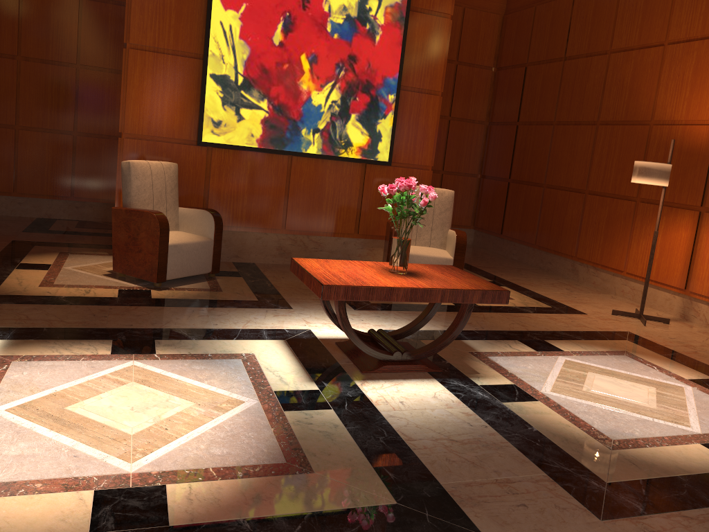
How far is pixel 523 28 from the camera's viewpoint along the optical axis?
859cm

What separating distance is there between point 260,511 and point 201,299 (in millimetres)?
2757

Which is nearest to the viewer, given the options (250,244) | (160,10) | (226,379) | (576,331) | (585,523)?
(585,523)

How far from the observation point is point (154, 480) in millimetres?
2215

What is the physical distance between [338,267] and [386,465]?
147 cm

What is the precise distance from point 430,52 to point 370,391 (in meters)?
4.31

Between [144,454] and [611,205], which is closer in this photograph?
[144,454]

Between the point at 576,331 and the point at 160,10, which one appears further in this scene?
the point at 160,10

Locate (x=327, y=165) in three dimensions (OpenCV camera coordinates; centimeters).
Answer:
(-27, -79, 632)

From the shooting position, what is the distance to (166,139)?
19.0 ft

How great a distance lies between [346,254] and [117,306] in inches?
111

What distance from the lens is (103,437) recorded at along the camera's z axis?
248 cm

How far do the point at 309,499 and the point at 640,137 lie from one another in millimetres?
5699

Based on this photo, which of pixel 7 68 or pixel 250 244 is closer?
pixel 250 244

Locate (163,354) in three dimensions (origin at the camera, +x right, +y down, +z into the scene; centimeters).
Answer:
(-108, 64, 346)

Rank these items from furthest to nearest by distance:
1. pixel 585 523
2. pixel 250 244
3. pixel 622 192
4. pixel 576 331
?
pixel 622 192
pixel 250 244
pixel 576 331
pixel 585 523

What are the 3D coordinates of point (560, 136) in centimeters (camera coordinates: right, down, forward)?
(258, -132, 770)

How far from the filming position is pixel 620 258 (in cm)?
665

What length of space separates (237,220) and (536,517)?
444 centimetres

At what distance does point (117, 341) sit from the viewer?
11.8 feet

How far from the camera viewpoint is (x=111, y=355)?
3.36 metres

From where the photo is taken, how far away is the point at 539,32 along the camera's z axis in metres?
8.22

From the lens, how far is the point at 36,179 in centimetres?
743
